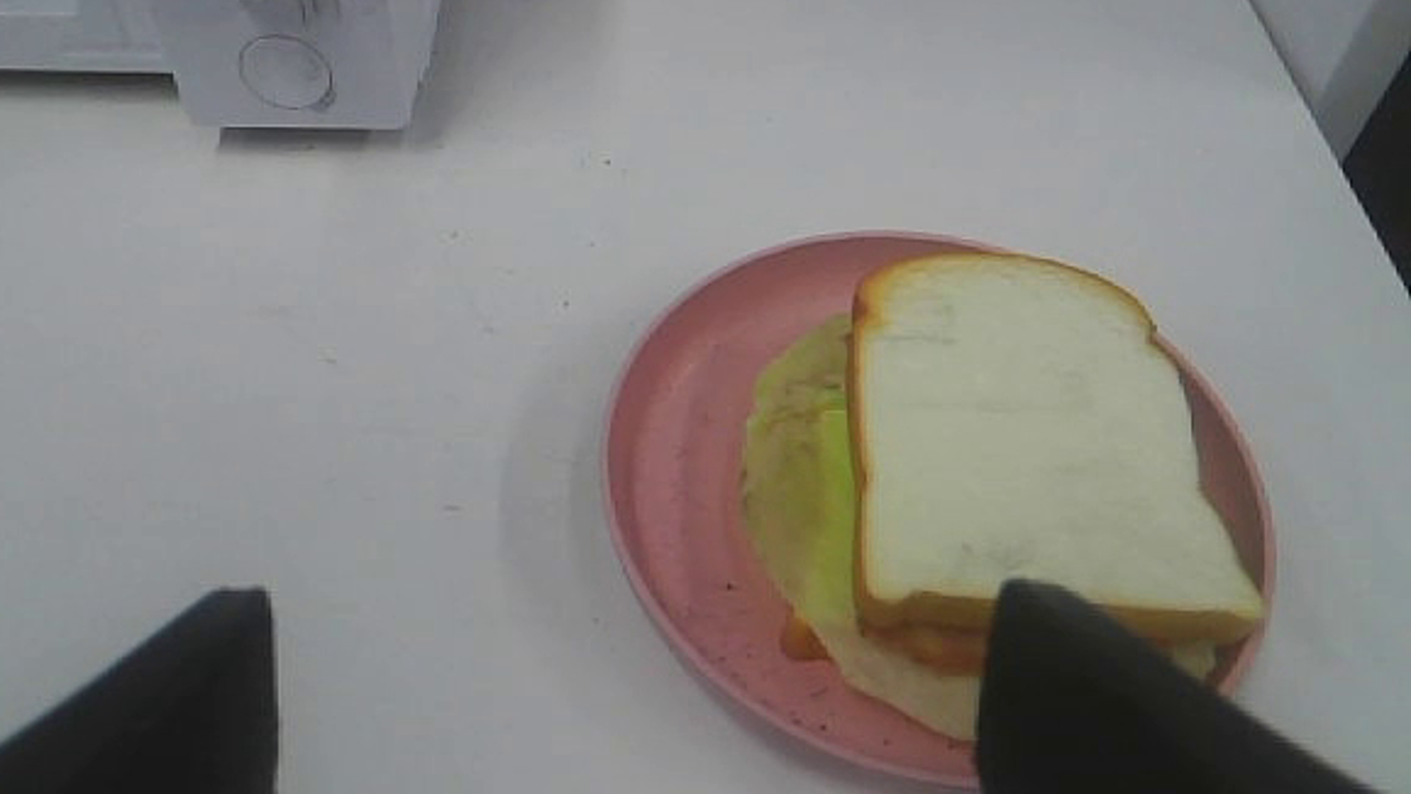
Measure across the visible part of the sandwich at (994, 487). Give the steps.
True size ≈ 13.8 cm
Endpoints: (762, 562), (1190, 425)
Size in pixels = √((1190 − 762)² + (562 − 425)²) = 449 px
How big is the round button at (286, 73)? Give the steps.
True size ≈ 3.6 cm
Endpoints: (240, 73), (330, 73)
Size in pixels = 330 − 240 = 90 px
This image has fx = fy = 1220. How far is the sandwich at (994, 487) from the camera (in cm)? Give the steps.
Depth = focal length × true size / size in pixels = 1220 × 13.8 / 449 = 37.5 cm
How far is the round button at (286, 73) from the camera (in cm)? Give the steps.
Depth = focal length × true size / size in pixels = 1220 × 3.6 / 90 = 48.8 cm
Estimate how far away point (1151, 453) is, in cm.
37.2
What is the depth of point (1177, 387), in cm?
39.0
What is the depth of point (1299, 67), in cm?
58.6
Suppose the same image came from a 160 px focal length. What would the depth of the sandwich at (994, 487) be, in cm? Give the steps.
Depth = focal length × true size / size in pixels = 160 × 13.8 / 449 = 4.9 cm
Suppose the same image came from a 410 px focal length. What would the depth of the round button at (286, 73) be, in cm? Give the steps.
Depth = focal length × true size / size in pixels = 410 × 3.6 / 90 = 16.4 cm
